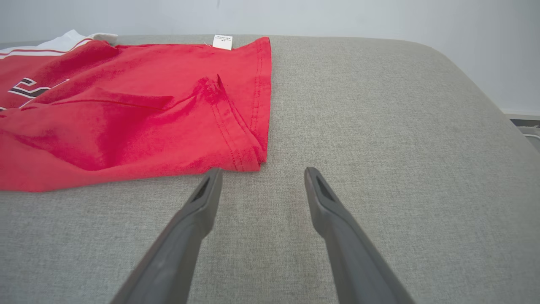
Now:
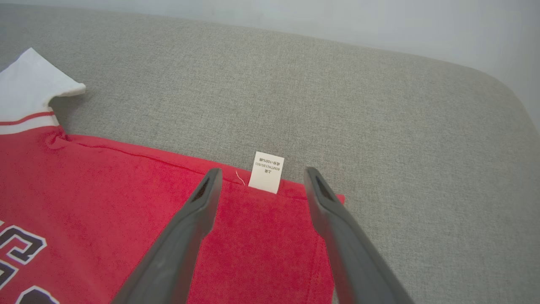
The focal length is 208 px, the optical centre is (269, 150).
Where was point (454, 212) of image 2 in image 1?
[406, 127]
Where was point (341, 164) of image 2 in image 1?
[299, 106]
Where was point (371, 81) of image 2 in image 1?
[315, 51]
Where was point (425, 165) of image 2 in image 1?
[372, 98]
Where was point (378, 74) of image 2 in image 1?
[320, 47]
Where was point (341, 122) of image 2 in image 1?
[294, 79]
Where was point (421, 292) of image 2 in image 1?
[394, 190]
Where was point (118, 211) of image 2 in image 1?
[91, 169]
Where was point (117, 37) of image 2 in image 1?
hidden
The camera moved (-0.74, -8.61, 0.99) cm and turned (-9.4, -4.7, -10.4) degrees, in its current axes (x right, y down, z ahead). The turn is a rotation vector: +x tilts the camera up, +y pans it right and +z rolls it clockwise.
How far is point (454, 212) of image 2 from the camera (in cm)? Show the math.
Same point in image 1: (406, 127)
Lens distortion: too large to triangulate
Estimated depth ≈ 18.5 cm
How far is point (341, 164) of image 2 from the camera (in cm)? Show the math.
Same point in image 1: (299, 106)
Lens distortion: small
Without the rotation = (299, 106) rotated by (9.4, 4.7, 10.4) degrees = (330, 76)
Disparity in y = 76 - 164 = -88 px
Pixels from centre = 76 - 150 = -74 px
Depth = (focal length × move down - pixels from centre × move ahead) / disparity = (208 × (-8.61) - (-74) × 0.99) / (-88) = (-1790.88 - (-73.26)) / (-88) = -1717.62 / (-88) = 19.5 cm
